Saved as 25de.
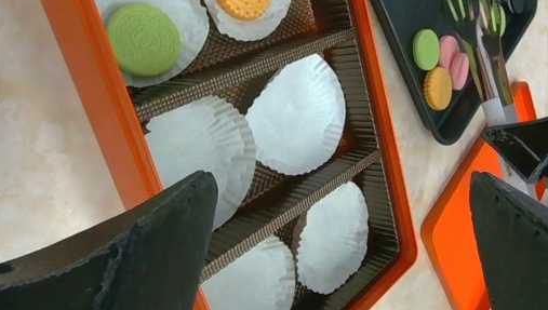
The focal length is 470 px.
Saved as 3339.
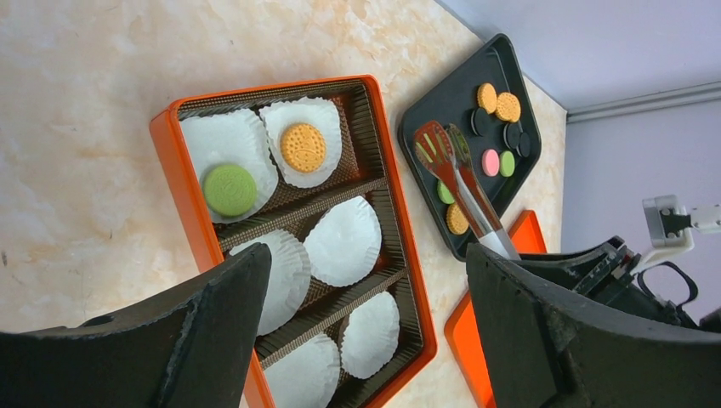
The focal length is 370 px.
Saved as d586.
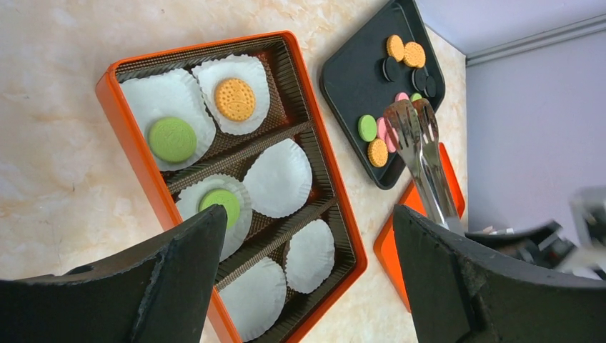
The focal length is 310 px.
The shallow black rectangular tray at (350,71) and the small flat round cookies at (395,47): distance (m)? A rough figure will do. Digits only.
0.14
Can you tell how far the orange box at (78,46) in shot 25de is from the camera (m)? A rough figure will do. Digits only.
0.25
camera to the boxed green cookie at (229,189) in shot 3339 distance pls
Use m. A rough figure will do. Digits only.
0.31
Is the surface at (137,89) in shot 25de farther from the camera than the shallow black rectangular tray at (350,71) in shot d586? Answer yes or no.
no
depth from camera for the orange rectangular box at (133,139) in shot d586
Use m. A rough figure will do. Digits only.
0.24
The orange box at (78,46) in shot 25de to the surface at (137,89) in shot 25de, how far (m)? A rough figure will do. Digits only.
0.05
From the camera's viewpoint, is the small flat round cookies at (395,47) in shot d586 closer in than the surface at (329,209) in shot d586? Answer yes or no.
no
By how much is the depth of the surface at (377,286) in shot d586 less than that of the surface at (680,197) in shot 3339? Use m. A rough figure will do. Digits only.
0.21
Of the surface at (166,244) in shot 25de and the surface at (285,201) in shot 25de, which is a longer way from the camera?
surface at (285,201) in shot 25de
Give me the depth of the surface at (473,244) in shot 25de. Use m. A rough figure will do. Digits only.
0.60
